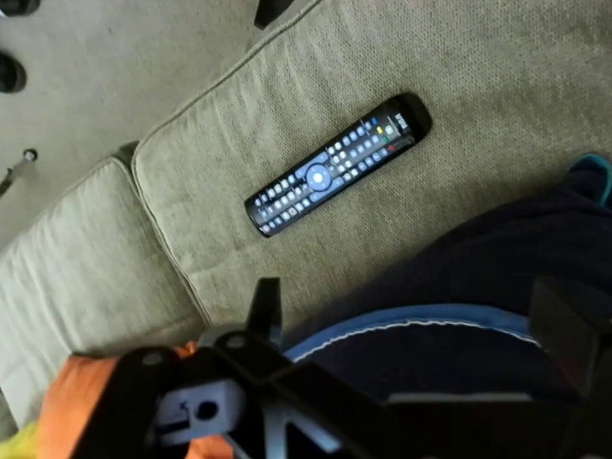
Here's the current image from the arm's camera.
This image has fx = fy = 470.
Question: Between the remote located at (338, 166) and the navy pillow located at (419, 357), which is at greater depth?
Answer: remote

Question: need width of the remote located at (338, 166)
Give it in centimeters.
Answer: 4.3

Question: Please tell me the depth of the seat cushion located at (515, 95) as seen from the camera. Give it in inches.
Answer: 14.9

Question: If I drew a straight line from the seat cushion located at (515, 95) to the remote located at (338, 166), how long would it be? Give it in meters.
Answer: 0.160

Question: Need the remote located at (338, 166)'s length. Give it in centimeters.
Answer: 20.9

